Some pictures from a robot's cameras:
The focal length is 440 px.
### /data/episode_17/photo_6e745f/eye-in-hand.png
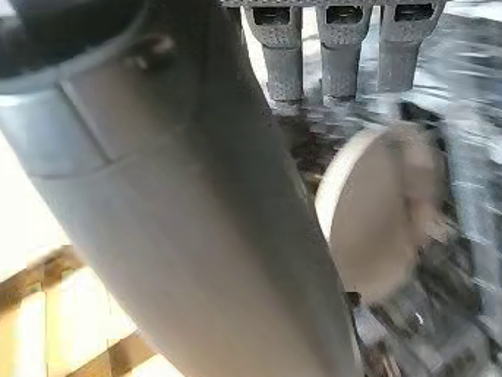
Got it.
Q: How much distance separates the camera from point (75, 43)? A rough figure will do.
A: Approximately 0.05 metres.
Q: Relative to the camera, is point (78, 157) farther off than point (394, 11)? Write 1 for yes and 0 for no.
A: 0
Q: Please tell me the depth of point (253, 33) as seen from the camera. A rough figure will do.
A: Close to 0.14 metres.
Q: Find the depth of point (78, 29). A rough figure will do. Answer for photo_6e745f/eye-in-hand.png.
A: It's roughly 0.05 metres from the lens.
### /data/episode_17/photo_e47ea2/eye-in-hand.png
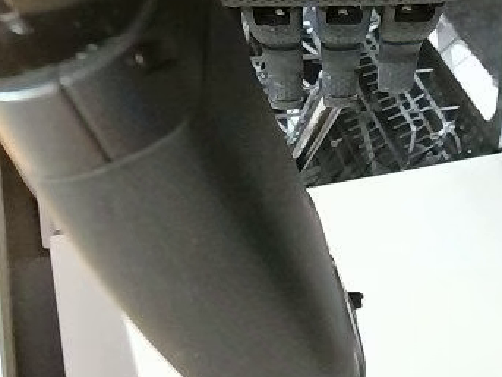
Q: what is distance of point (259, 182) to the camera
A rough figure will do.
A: Around 0.06 metres.
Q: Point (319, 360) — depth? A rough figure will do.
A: Close to 0.08 metres.
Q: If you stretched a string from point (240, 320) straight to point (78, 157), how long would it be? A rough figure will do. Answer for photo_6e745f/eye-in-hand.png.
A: It's about 0.03 metres.
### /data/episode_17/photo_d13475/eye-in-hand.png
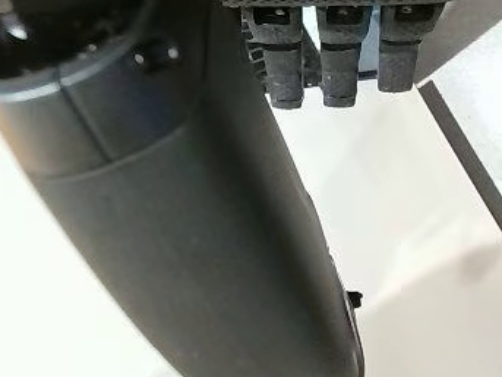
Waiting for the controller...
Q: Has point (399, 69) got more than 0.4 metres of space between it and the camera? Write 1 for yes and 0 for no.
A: 0
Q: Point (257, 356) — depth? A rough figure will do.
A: The depth is 0.08 metres.
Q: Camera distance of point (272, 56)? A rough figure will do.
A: 0.16 metres, roughly.
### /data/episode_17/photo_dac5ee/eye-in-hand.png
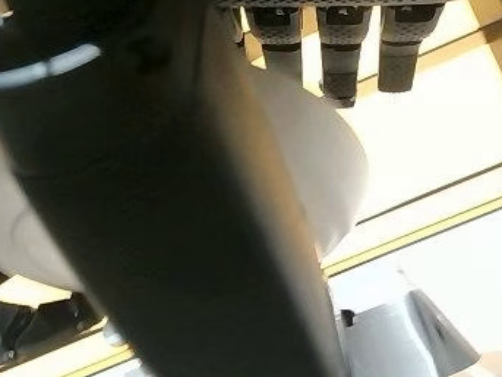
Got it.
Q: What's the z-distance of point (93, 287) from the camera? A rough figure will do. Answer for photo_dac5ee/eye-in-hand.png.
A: Maybe 0.07 metres.
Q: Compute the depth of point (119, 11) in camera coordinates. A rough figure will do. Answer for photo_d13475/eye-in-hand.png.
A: Estimated at 0.05 metres.
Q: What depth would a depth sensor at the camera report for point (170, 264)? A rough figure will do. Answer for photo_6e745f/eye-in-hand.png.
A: 0.06 metres.
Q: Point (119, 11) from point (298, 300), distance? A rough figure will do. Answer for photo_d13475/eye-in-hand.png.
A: Approximately 0.05 metres.
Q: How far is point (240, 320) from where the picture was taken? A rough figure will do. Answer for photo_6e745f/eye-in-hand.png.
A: 0.07 metres or so.
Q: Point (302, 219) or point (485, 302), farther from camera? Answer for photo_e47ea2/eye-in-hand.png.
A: The farther one is point (485, 302).
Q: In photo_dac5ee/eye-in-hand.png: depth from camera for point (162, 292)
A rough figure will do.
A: It's about 0.07 metres away.
